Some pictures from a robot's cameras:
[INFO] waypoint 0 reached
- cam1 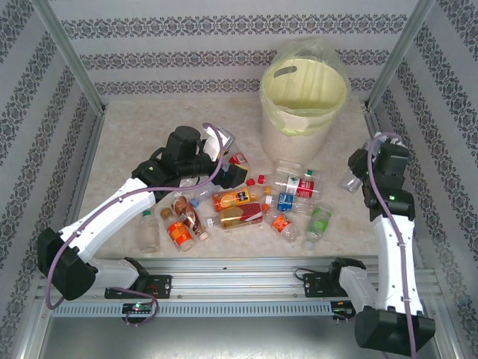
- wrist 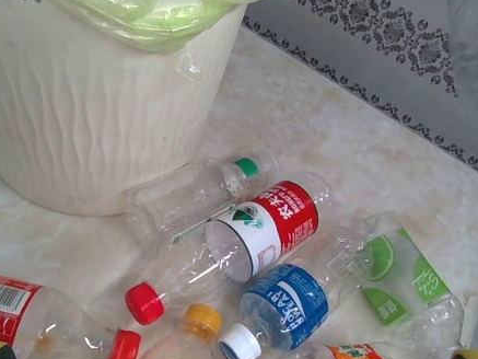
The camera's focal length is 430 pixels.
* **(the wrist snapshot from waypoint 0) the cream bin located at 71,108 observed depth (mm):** 291
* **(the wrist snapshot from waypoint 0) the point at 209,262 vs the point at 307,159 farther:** point at 307,159
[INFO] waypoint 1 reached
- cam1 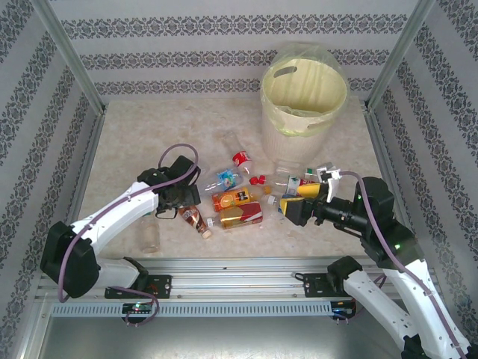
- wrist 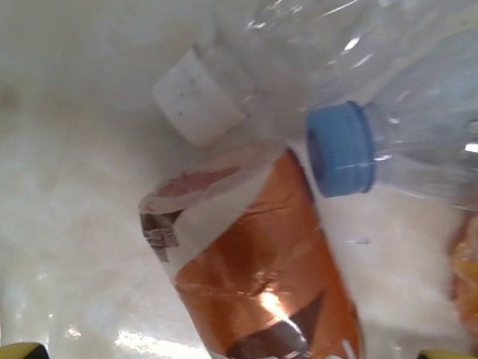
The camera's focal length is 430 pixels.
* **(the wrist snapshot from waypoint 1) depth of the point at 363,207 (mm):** 186
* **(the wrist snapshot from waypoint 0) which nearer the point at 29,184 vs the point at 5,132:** point at 5,132
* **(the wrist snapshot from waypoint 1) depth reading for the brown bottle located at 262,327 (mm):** 125
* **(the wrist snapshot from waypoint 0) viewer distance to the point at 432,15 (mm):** 600
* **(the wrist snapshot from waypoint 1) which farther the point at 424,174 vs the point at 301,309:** point at 424,174
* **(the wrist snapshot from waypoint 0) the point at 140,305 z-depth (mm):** 323
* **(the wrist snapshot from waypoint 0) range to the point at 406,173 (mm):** 562
